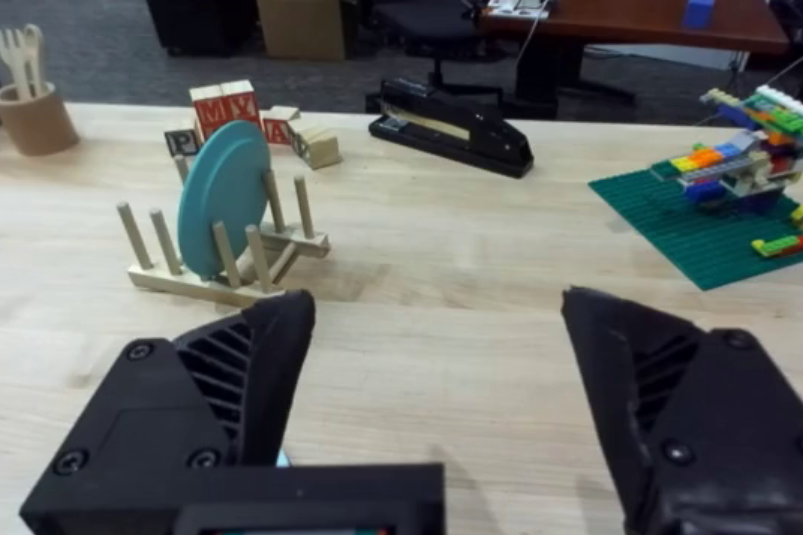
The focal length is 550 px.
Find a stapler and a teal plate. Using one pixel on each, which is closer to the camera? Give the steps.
Stapler: pixel (430, 120), depth: about 56.4 cm
Teal plate: pixel (223, 189), depth: about 35.9 cm
Compare the depths: 35.9 < 56.4
Closer: teal plate
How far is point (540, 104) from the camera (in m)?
2.38
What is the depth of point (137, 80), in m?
2.82
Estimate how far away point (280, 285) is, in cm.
41.8
